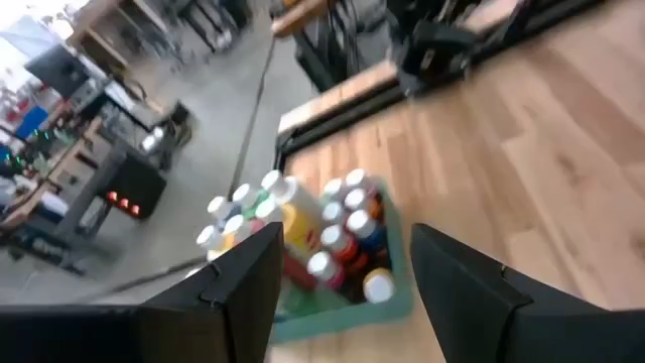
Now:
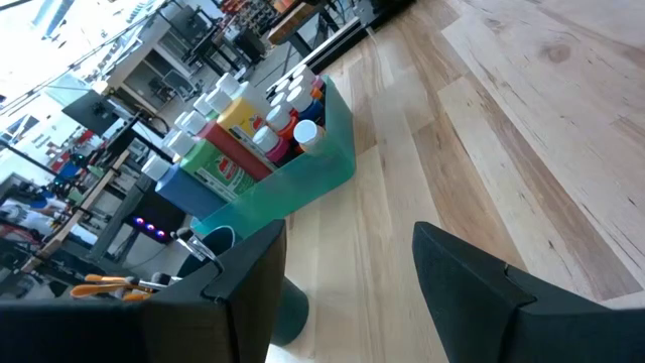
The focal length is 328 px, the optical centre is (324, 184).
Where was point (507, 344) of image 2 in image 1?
on the gripper
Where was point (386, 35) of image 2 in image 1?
[432, 114]
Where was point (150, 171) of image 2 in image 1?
hidden
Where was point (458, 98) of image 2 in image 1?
[532, 260]
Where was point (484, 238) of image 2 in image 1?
out of view
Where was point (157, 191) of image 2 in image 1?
hidden
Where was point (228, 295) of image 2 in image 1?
on the gripper
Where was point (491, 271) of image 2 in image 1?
on the gripper
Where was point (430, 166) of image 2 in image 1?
hidden
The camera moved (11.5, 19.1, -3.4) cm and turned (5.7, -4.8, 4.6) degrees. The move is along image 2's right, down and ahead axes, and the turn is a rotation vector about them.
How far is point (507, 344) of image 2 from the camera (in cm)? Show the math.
Match in image 1: it moves with the camera, so can't triangulate
Depth by eye ~ 6.2 cm
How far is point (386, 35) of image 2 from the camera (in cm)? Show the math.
Match in image 1: (432, 114)
Lens distortion: small
Corrected for the turn = (432, 114) rotated by (-5.7, 4.8, -4.6) degrees = (456, 136)
Disparity in y = 136 - 35 = 101 px
Pixels from centre = 136 - 184 = -48 px
Depth = (focal length * move down - pixels from centre * move ahead) / disparity = (328 * 19.1 - (-48) * (-3.4)) / 101 = (6264.8 - 163.2) / 101 = 6101.6 / 101 = 60.4 cm
